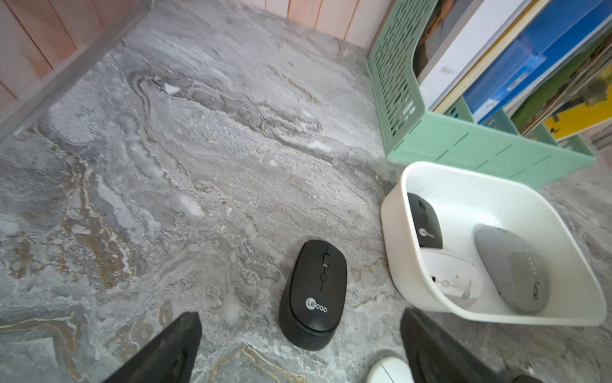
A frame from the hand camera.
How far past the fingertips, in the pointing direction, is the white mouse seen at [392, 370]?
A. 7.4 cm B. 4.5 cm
B. 4.5 cm
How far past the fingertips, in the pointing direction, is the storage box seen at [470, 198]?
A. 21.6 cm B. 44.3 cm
A. 21.6 cm
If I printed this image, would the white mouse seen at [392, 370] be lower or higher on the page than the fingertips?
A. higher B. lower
B. lower
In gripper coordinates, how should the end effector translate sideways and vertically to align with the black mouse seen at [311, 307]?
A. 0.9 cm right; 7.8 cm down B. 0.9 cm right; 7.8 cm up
A. 0.9 cm right; 7.8 cm down
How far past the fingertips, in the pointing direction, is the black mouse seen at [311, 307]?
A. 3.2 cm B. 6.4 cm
B. 6.4 cm
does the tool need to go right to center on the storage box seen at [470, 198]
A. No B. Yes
B. Yes
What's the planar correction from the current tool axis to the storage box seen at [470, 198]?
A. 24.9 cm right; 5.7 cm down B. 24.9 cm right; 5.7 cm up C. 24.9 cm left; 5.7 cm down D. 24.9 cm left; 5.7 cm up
A. 24.9 cm right; 5.7 cm down
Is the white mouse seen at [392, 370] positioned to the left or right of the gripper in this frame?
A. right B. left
A. right
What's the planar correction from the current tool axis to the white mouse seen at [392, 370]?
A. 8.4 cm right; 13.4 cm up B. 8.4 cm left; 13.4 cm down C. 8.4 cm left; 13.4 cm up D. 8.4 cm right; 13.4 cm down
D. 8.4 cm right; 13.4 cm down
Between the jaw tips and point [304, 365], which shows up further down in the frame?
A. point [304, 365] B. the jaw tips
A. point [304, 365]
